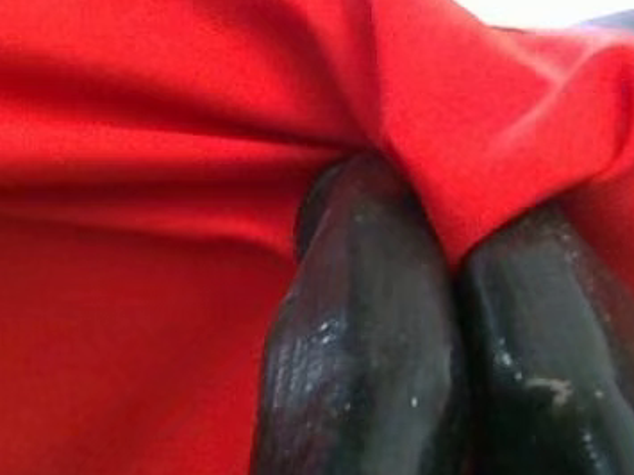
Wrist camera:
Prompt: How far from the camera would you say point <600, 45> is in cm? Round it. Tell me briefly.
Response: It's about 7cm away.

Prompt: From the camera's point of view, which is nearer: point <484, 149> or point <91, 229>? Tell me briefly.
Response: Point <484, 149> is in front.

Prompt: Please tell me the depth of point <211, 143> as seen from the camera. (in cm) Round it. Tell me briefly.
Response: Its depth is about 9cm.

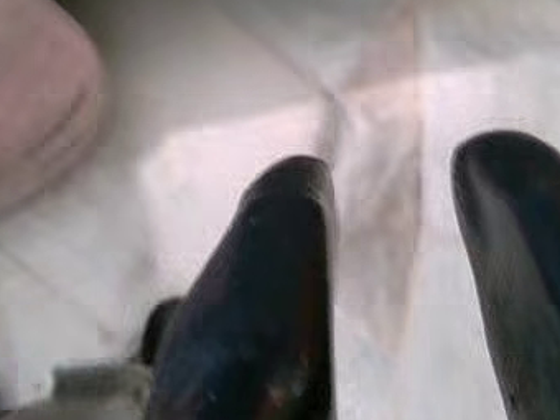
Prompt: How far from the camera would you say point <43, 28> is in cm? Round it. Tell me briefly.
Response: It's about 49cm away.

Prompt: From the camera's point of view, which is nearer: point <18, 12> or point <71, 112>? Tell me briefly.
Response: Point <18, 12> is in front.

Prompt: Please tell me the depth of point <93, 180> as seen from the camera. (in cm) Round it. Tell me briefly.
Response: Its depth is about 65cm.

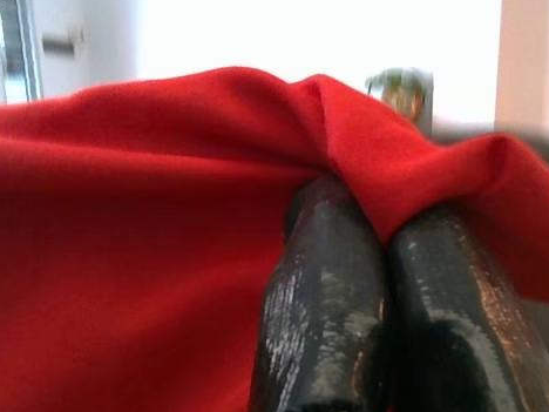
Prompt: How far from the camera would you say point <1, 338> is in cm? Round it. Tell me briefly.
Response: It's about 10cm away.

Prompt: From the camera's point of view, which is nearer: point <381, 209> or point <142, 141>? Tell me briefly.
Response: Point <381, 209> is in front.

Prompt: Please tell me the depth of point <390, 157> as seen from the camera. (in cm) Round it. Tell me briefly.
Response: Its depth is about 7cm.

